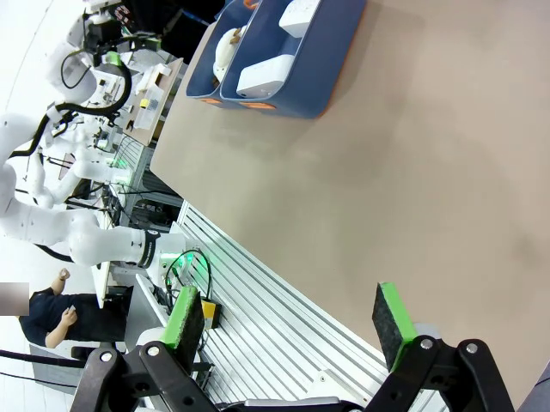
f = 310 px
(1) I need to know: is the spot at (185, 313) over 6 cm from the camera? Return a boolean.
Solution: True
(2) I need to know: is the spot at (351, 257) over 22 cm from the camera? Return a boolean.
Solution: True
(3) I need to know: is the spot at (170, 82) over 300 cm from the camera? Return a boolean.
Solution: False
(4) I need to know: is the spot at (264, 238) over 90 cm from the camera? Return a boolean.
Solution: False
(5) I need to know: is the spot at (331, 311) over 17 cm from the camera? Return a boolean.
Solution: True
